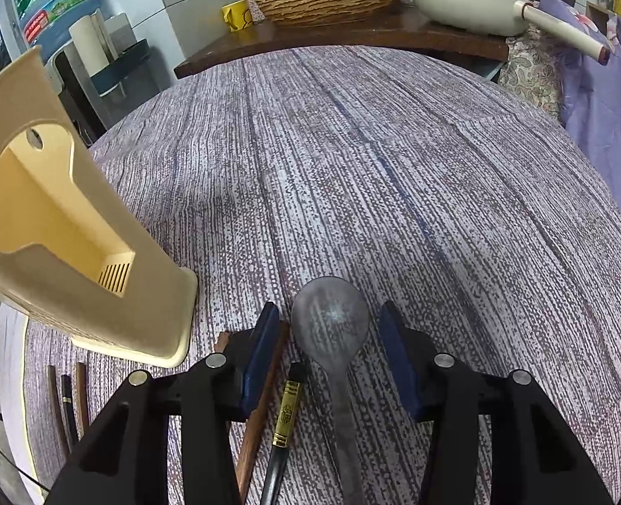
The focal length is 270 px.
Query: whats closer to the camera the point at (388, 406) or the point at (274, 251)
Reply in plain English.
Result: Of the point at (388, 406) and the point at (274, 251), the camera is closer to the point at (388, 406).
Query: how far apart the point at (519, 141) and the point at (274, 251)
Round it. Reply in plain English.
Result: The estimated distance from the point at (274, 251) to the point at (519, 141) is 22 centimetres.
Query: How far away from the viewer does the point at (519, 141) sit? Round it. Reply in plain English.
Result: Along the camera's viewing axis, the point at (519, 141) is 17 centimetres out.
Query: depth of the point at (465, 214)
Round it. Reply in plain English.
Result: The distance between the lens and the point at (465, 214) is 14 centimetres.
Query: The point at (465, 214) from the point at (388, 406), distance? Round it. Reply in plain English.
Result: A straight line from the point at (465, 214) to the point at (388, 406) would be 12 centimetres long.
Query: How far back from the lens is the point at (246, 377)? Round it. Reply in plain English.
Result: The point at (246, 377) sits 8 centimetres from the camera.
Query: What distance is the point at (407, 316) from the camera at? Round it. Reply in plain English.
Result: The camera's distance to the point at (407, 316) comes out to 12 centimetres.
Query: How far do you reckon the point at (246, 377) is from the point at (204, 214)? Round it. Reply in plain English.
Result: A straight line from the point at (246, 377) to the point at (204, 214) would be 14 centimetres long.
